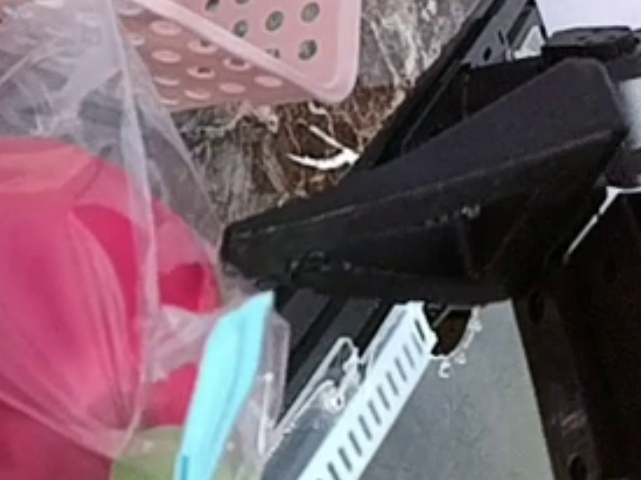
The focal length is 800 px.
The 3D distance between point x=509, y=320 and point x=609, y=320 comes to 40.6cm.
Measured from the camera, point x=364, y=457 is 40.4cm away.
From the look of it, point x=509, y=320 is 56.0cm from the camera.
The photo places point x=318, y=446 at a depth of 37.2cm.
